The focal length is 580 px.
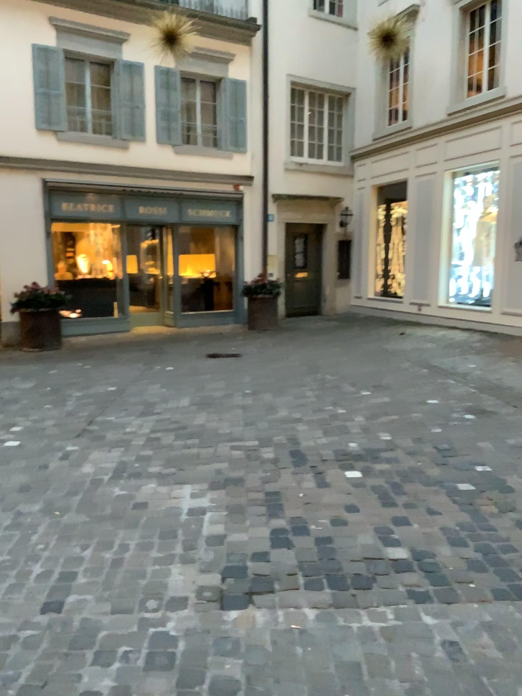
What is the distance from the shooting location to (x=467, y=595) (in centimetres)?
233

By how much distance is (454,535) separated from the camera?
9.18ft

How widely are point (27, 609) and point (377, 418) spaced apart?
3.05 metres

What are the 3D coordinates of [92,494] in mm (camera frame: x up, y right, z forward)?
(-869, -942, 3268)

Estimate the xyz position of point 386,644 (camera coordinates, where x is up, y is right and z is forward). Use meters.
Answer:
(-1.06, 0.44, 2.03)

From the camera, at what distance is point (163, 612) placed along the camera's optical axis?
7.29ft

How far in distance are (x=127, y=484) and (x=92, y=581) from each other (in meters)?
1.01

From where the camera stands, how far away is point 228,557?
2.62m

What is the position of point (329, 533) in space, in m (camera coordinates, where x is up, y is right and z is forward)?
(-0.94, 0.34, 2.84)

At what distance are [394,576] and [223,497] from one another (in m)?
1.11

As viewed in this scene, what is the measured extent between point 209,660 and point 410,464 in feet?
6.83

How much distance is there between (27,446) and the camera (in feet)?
13.5

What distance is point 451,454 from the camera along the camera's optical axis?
3.84m

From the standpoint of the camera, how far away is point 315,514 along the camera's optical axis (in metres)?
3.05

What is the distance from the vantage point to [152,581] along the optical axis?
2420 millimetres

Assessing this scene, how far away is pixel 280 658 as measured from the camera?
197cm
